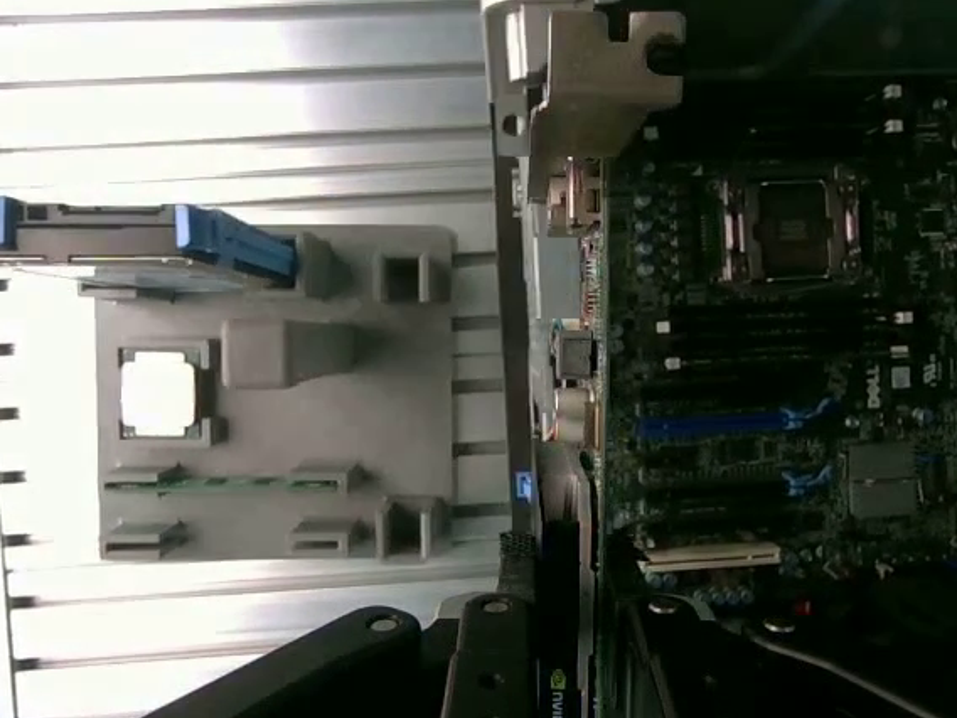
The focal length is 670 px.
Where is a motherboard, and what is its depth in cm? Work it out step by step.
Position in the image: (799, 307)
Edge pixels: (794, 151), (816, 586)
Apparent size = sqrt((816 - 794)**2 + (586 - 151)**2) = 436 px
True size ~ 26.9 cm
Depth = focal length * true size / apparent size = 670 * 26.9 / 436 = 41.3 cm
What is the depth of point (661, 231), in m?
0.404
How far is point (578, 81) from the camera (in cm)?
10.9
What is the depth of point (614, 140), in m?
0.127
